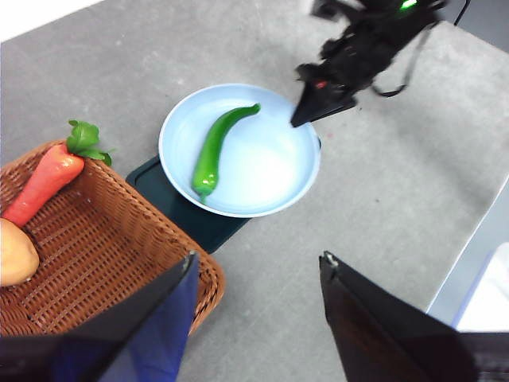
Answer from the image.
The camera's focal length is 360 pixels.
If the long glossy green pepper at 215,150 and the potato traded places, would the potato end up to the right or left of the long glossy green pepper at 215,150?
Answer: Right.
The potato is not as close as the long glossy green pepper at 215,150 to which side edge of the photo, left or right?
Answer: Right.
Pushing it toward the image centre, which direction does the brown wicker basket at 96,263 go: left or right?
Answer: Right.
Which side of the image, right or left, is farther from the brown wicker basket at 96,263?
Answer: Right.
